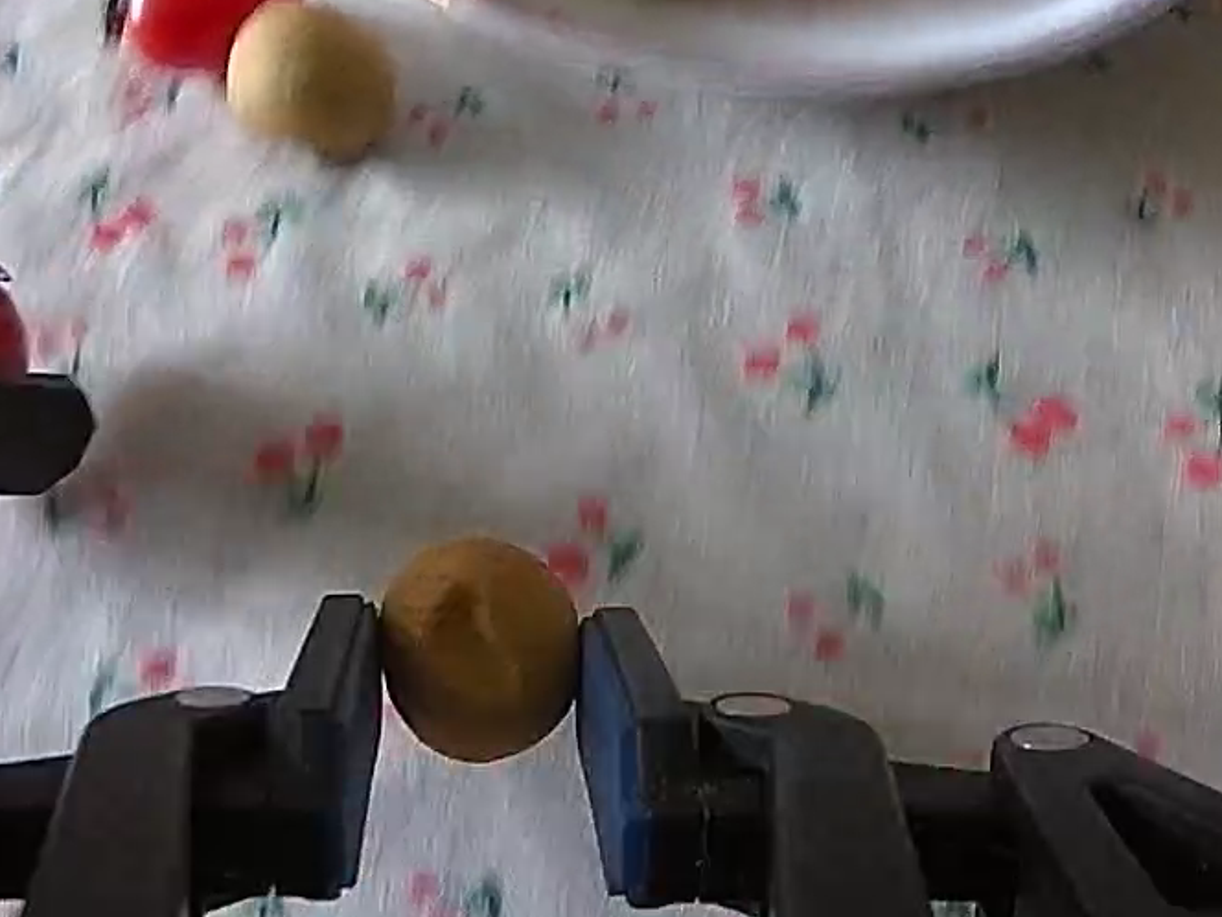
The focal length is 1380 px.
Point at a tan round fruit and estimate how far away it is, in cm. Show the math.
Location: (475, 649)
Opposite edges: (480, 536), (480, 763)
Size in pixels = 763 − 536 = 227 px
Actual size ≈ 2.4 cm
Distance from the camera = focal length × actual size ÷ size in pixels = 1380 × 2.4 ÷ 227 = 14.6 cm
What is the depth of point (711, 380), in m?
0.20
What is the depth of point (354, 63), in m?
0.23
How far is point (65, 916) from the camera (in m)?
0.07
